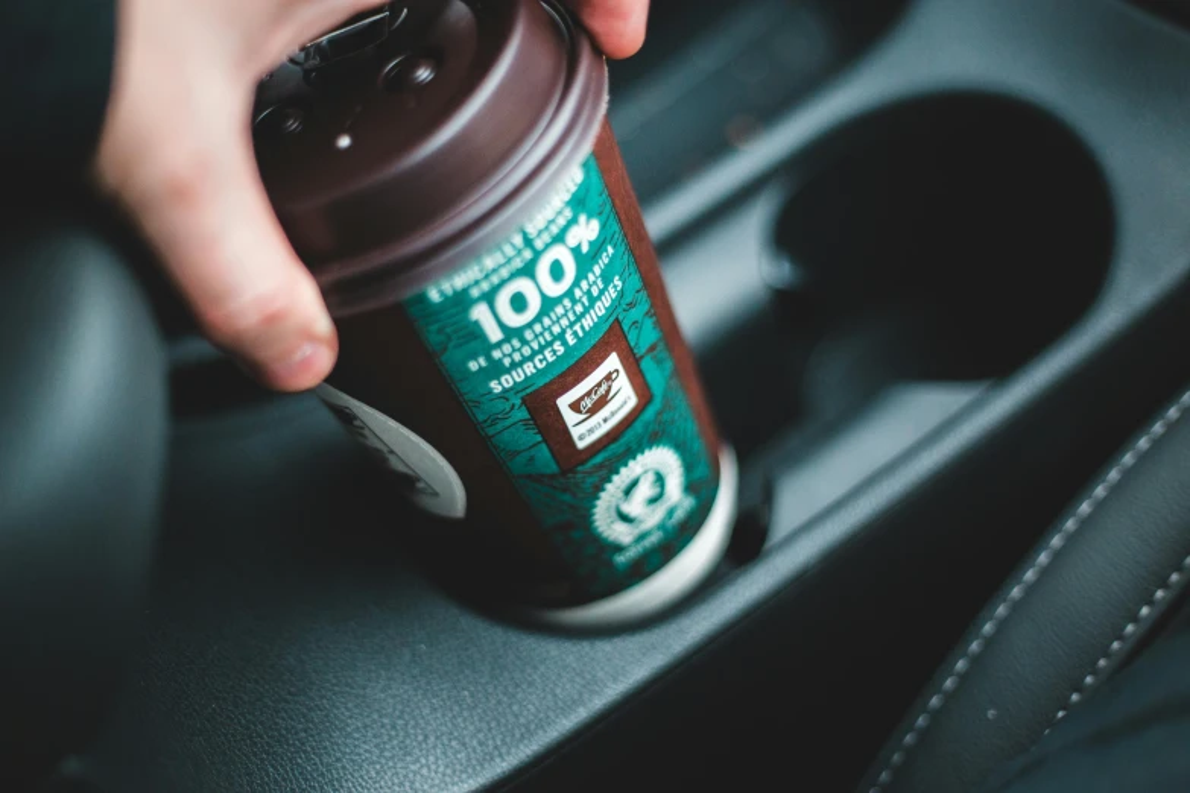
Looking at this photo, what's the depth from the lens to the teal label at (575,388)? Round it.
That's 0.34 metres.
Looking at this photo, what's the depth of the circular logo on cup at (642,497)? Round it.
That's 0.37 metres.
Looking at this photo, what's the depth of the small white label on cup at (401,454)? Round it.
That's 0.35 metres.
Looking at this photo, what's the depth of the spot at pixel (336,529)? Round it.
That's 0.42 metres.
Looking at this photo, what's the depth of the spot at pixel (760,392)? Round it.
That's 0.51 metres.
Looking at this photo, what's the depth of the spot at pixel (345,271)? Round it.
That's 0.30 metres.
